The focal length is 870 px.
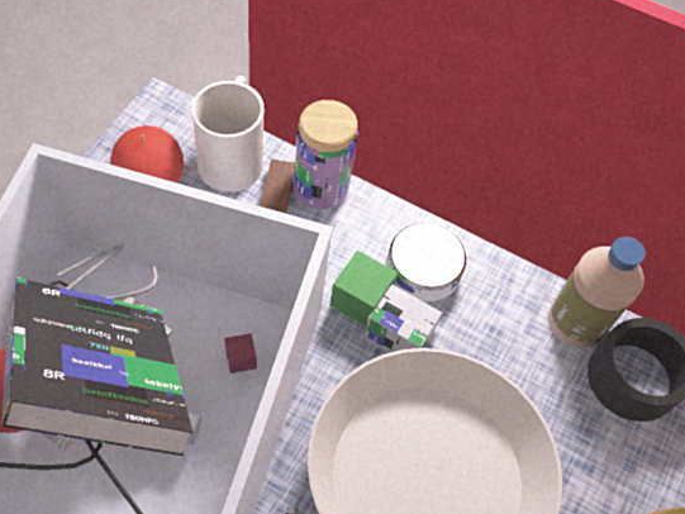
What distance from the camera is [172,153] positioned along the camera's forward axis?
95.3 centimetres

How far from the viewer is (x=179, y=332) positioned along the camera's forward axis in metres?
0.911

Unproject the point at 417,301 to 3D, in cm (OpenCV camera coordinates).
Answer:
(7.7, 4.7, 90.8)

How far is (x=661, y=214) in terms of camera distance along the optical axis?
3.918 feet

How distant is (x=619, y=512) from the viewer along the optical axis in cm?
86.0

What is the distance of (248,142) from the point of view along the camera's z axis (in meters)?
0.945

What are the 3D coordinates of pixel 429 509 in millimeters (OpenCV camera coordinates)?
(84, 244, 839)

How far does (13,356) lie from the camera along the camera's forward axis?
0.610m

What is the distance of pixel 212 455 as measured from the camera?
847mm

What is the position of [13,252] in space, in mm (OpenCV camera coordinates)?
(-317, -5, 815)

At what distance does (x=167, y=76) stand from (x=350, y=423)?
1.261m

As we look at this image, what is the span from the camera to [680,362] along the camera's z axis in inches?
35.91

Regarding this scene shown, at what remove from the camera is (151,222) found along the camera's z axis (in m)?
0.862

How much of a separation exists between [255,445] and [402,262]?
322mm
